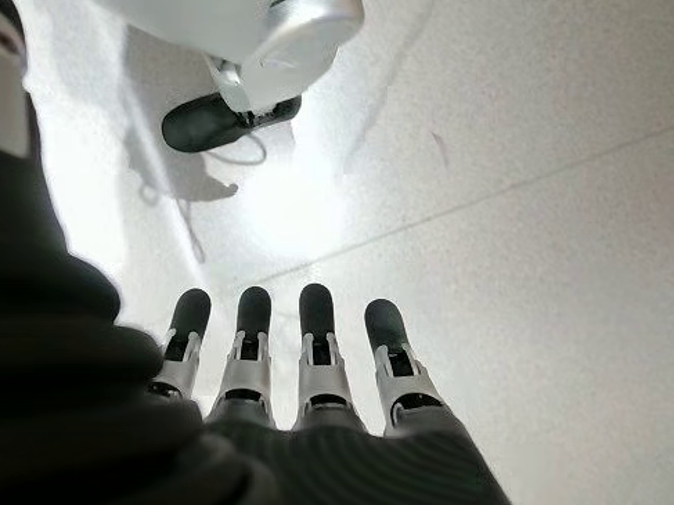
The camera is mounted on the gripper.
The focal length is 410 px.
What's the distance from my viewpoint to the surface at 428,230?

55 centimetres

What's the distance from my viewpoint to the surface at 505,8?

54 centimetres

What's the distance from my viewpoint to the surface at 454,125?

54 centimetres

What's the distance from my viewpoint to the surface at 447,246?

56 centimetres

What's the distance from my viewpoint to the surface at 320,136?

51 centimetres

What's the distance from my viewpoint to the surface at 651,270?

62 centimetres

